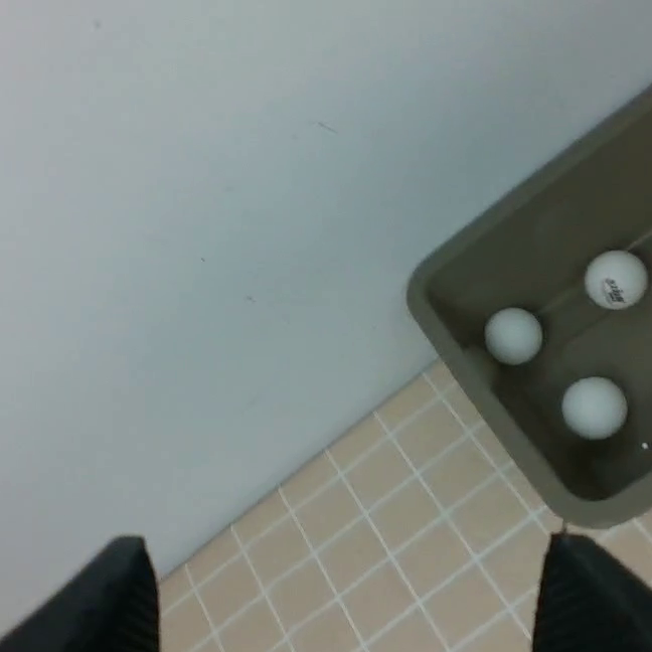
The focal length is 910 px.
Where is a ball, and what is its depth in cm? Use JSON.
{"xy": [592, 398], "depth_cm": 57.6}
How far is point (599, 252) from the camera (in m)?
0.652
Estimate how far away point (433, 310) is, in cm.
60.1
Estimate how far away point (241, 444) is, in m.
0.665
